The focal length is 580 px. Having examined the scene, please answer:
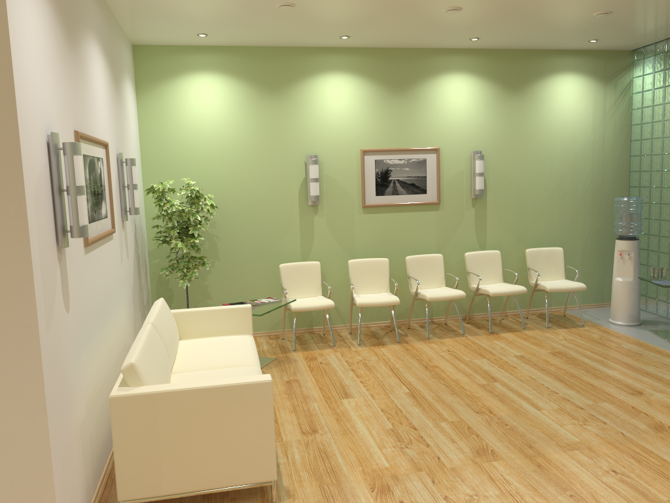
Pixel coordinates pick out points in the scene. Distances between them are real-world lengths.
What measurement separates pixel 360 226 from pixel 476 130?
1.88 meters

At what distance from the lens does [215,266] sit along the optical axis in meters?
6.75

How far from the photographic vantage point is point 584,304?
7781 mm

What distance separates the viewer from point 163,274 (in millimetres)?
6640

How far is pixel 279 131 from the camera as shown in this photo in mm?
6715

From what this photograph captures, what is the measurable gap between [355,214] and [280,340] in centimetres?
174

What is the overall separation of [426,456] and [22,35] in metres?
3.31

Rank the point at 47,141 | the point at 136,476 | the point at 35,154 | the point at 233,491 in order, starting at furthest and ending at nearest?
the point at 233,491 > the point at 136,476 > the point at 47,141 > the point at 35,154

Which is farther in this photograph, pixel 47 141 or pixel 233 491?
pixel 233 491

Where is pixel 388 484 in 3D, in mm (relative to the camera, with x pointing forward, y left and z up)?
(3508, -326, -1410)

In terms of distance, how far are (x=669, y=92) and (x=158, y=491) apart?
6.96 m

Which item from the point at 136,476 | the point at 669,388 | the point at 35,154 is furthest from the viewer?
the point at 669,388

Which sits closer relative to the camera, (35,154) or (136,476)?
(35,154)

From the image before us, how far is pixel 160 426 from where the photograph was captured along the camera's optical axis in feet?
10.4

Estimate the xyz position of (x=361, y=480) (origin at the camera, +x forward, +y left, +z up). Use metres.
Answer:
(3.57, -0.16, -1.41)

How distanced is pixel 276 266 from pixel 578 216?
13.1 feet

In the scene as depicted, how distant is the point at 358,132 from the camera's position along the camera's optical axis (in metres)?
6.90

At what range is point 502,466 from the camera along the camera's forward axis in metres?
3.68

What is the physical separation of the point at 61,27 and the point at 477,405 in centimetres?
393

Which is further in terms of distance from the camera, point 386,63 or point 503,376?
point 386,63

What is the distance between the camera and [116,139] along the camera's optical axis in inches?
194

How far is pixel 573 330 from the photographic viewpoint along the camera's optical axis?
6.75 m

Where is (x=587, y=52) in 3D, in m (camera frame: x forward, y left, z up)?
(7.36, -3.20, 2.52)
